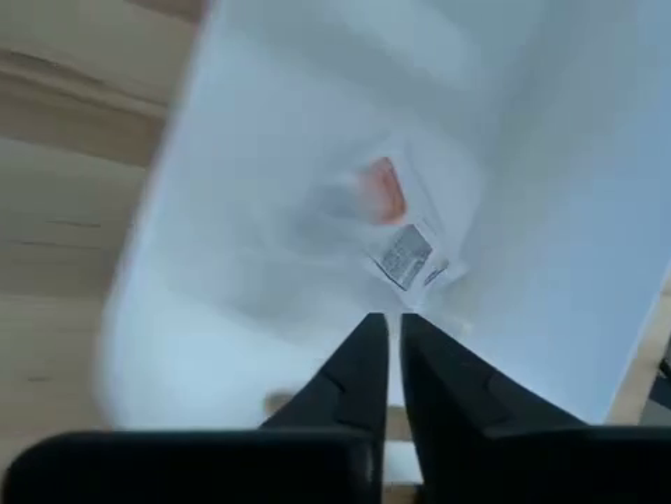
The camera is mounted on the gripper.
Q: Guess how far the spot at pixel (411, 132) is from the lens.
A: roughly 17.3 centimetres
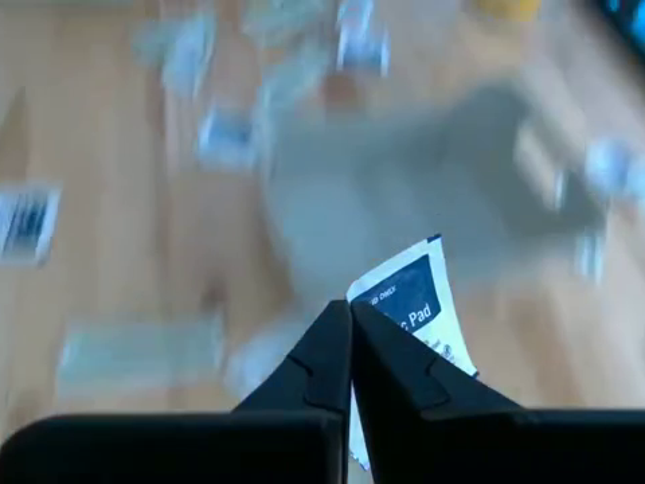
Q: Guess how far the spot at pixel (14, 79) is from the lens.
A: roughly 32.5 centimetres
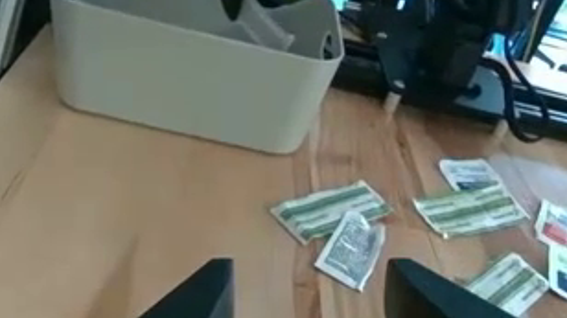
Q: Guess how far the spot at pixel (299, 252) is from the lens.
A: roughly 35.5 centimetres
